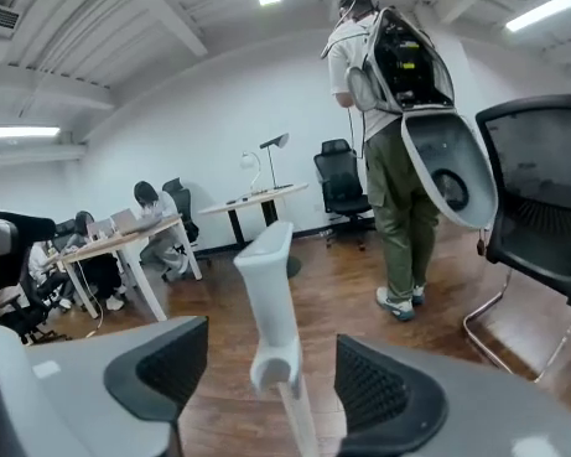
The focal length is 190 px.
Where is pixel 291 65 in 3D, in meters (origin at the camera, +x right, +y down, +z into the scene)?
(0.108, -1.939, 1.821)

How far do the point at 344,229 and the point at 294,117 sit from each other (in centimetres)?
148.5

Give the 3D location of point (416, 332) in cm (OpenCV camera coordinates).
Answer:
(66.4, 51.0, 76.4)

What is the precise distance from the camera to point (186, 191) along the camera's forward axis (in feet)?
7.080

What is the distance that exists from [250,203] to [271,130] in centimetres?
136.8

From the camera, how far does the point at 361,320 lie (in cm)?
95.3

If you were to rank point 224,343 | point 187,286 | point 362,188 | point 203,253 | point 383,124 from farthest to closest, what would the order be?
point 203,253 → point 362,188 → point 187,286 → point 224,343 → point 383,124

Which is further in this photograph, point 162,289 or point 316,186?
point 316,186

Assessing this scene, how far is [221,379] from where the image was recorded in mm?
723

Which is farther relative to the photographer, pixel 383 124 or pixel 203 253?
pixel 203 253

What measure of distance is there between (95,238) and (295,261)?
75.79 inches

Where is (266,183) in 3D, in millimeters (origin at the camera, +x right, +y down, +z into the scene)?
(-223, -548, 2246)

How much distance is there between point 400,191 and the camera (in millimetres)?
765

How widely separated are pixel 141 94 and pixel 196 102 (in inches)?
35.75

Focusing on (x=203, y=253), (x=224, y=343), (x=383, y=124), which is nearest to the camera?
(x=383, y=124)

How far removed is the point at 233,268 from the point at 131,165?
2.225 m

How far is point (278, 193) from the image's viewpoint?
3.942 ft

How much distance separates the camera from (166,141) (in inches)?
83.08

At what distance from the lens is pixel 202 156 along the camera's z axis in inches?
85.56

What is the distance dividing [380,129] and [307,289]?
1.115m

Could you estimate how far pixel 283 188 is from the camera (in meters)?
1.581

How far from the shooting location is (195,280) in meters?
1.858
